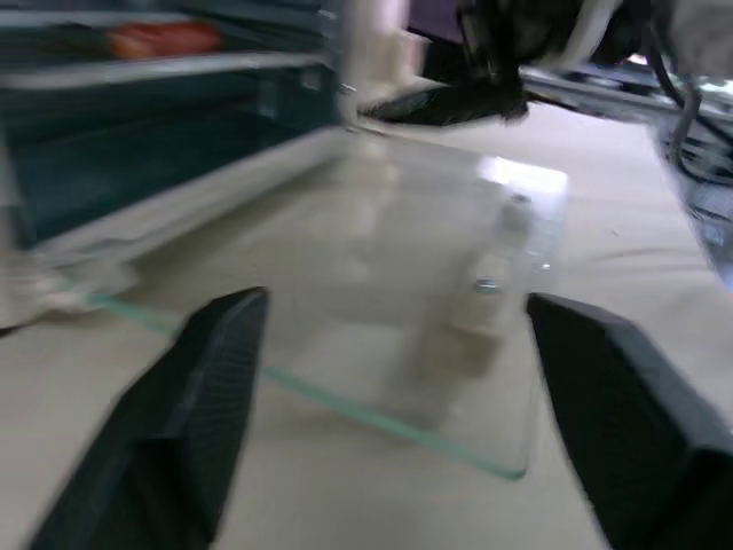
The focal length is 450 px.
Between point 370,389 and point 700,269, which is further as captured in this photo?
point 700,269

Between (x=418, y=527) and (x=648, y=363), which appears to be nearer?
(x=648, y=363)

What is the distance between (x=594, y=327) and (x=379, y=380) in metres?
0.111

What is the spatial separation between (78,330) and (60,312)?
0.015 meters

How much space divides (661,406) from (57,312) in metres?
0.207

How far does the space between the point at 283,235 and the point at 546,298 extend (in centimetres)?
18.1

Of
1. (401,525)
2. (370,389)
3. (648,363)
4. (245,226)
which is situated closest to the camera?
(648,363)

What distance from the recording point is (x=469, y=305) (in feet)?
0.723

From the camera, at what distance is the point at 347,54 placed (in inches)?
13.25

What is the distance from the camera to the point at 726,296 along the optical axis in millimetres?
261

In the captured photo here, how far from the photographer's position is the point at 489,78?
221 millimetres

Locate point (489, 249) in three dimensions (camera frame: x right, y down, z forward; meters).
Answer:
(0.072, -0.016, 0.265)

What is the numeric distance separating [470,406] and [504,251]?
12.0 cm

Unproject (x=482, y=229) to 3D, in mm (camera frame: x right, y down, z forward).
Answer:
(73, -30, 286)

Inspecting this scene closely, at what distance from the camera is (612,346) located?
72 millimetres

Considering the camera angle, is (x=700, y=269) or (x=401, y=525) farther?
(x=700, y=269)

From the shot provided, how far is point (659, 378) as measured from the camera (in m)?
0.065

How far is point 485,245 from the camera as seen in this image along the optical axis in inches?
10.58

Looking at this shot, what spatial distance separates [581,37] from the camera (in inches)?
7.87

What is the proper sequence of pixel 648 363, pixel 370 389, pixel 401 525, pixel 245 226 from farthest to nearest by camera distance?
pixel 245 226
pixel 370 389
pixel 401 525
pixel 648 363

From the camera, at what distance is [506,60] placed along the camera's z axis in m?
0.216

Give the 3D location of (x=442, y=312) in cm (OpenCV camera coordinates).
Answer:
(3.6, 1.7, 21.5)

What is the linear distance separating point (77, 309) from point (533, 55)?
0.232 m
